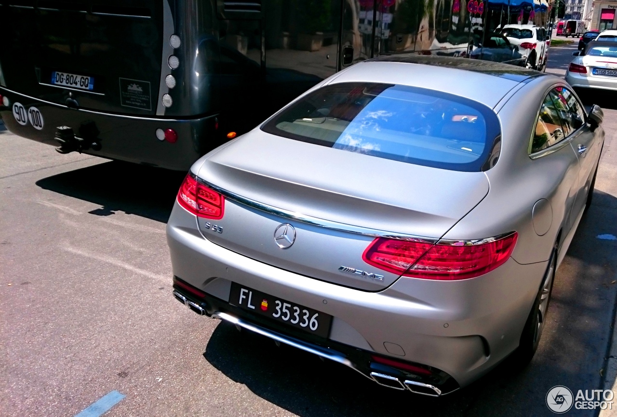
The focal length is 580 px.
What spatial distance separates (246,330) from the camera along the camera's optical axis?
2.78m

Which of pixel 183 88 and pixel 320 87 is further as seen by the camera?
pixel 183 88

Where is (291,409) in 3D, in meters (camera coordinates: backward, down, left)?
(-2.83, 0.98, 0.08)

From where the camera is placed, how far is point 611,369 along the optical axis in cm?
334

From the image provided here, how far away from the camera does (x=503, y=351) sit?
107 inches

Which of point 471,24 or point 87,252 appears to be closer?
point 87,252

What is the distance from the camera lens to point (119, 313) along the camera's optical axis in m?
3.60

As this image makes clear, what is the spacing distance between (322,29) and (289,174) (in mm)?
3753

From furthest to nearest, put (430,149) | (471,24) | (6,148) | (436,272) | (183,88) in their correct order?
(471,24)
(6,148)
(183,88)
(430,149)
(436,272)

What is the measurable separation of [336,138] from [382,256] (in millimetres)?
934

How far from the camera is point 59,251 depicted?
440cm

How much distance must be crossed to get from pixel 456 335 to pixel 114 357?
1.84m

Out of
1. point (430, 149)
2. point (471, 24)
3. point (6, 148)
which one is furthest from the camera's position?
point (471, 24)

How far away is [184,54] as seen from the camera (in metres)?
4.60

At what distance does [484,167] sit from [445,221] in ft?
1.68

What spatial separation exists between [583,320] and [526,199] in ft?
5.19

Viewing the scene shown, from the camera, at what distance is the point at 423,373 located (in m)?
2.48

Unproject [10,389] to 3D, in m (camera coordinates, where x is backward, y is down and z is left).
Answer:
(-2.85, 0.88, 1.46)

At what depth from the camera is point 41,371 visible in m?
2.99

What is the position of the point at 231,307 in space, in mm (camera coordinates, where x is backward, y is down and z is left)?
(-2783, 473, 370)

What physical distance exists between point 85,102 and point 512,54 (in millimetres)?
13994

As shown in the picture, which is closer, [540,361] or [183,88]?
[540,361]

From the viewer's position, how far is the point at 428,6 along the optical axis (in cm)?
845
